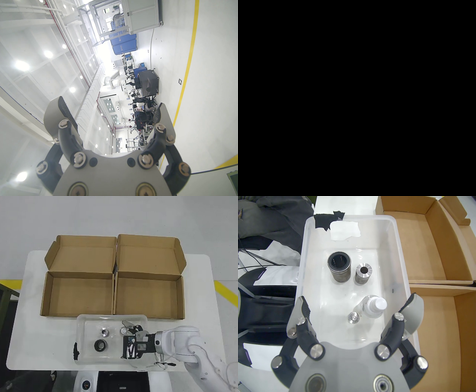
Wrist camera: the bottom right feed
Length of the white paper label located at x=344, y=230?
~2.8 in
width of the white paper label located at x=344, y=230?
~1.7 in
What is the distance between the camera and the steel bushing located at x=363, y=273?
~8.4 in
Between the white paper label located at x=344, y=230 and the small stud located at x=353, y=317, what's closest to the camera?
the small stud
